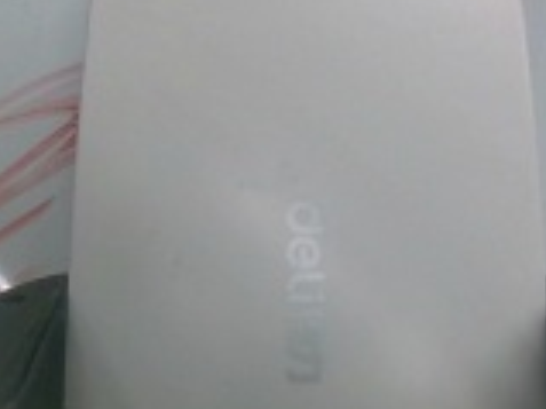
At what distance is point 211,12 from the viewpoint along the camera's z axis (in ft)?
0.33

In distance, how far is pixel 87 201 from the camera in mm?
93

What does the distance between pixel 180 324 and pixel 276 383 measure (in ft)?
0.04

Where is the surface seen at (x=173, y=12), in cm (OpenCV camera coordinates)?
(-1.3, -2.5, 10.1)

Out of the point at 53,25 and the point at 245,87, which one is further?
the point at 53,25

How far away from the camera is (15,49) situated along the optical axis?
0.427ft

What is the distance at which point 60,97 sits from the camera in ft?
0.43

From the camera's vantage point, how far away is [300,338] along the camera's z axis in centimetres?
8.7

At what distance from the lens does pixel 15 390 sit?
0.232 ft

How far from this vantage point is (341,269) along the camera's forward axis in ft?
0.29

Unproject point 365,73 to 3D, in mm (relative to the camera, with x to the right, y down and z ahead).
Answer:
(12, -16, 97)

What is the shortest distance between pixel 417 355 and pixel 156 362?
31 millimetres

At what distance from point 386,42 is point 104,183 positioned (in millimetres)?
40

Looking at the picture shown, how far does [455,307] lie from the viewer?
0.09 m

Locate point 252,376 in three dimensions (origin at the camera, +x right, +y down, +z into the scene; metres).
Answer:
(-0.002, 0.020, 0.085)

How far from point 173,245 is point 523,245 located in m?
0.04

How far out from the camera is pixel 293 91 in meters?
0.10
